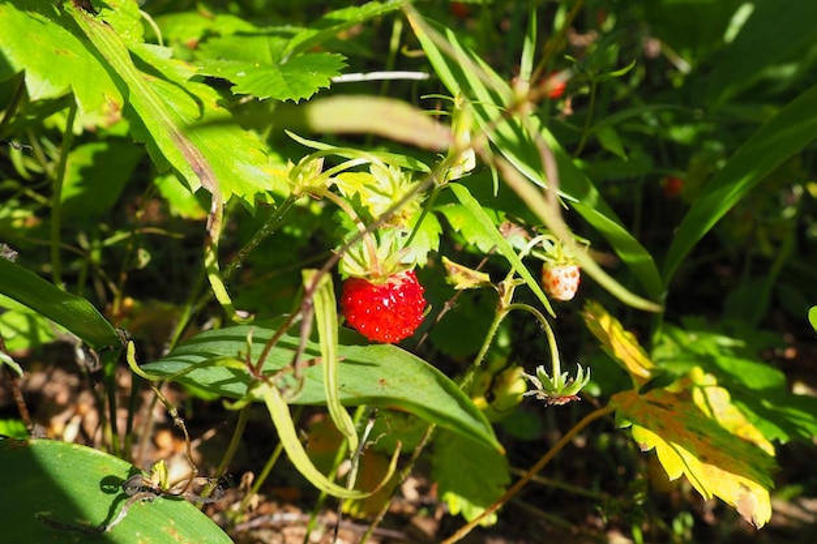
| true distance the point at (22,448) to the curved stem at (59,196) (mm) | 60 |
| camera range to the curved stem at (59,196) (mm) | 238 |
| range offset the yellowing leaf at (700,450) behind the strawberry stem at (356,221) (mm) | 49 |
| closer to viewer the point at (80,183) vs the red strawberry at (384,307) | red strawberry at (384,307) |
